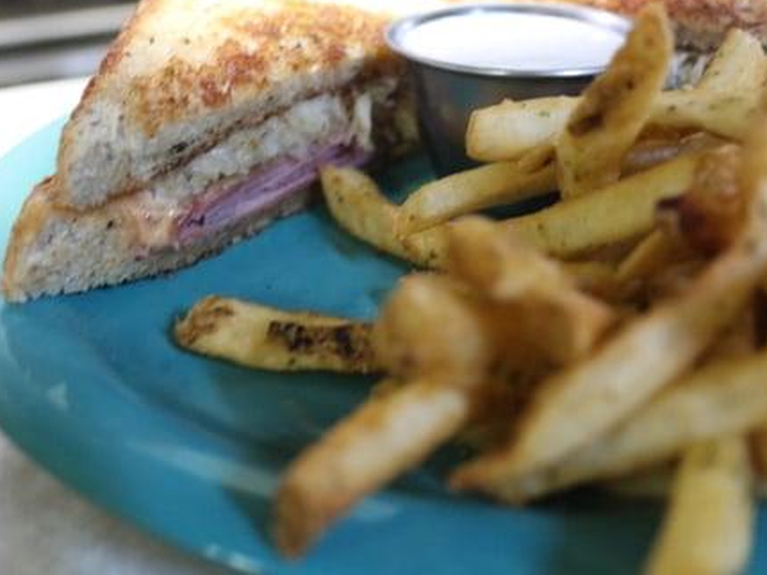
### distance from camera to the french fry located at (676, 316)? Report lengths in millimeters. Return JSON.
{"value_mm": 269}

### distance from camera to the toasted bread slice located at (719, 8)? Report lengths in millimeters. Return JSON.
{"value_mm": 433}

### What's the depth to the white dipping sauce located at (514, 41)? Report lengths in millimeters. Return JSON.
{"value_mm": 412}

### From where the camera stands, is pixel (610, 204) or the stainless steel ramekin located at (484, 83) closer? Return JSON.
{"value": "pixel (610, 204)"}

### Along the viewing direction, how far away is pixel (298, 388)? Report lengths in millimeters. Return JSON.
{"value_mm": 326}

### Estimate how far from the lens pixel (157, 108) is. Report lengths in millimeters. Return JSON.
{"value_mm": 373}

### What depth would a depth sensor at the camera report for pixel (86, 122)? Report lengths in millimeters. Return JSON.
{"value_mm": 365}

